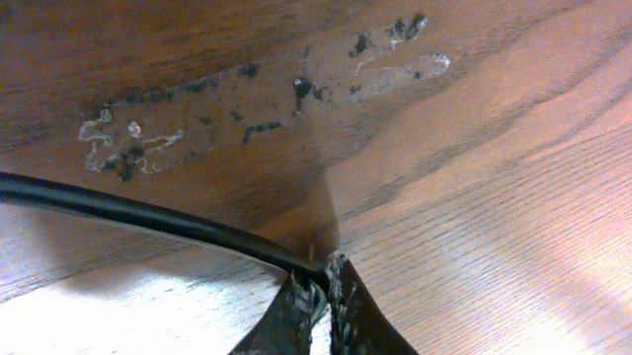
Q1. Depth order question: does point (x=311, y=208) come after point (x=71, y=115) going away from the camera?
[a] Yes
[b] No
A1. a

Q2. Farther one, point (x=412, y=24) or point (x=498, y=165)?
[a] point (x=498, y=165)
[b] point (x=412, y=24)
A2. a

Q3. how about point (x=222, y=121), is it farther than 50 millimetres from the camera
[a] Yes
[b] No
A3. a

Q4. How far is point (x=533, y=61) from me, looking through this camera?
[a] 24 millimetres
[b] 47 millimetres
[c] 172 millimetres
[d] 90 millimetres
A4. d

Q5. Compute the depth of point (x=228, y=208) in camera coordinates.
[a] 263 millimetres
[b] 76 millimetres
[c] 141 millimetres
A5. b

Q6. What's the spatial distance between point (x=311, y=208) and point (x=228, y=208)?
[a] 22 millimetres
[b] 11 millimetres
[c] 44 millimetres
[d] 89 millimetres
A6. a

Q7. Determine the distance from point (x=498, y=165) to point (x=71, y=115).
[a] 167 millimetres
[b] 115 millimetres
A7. b

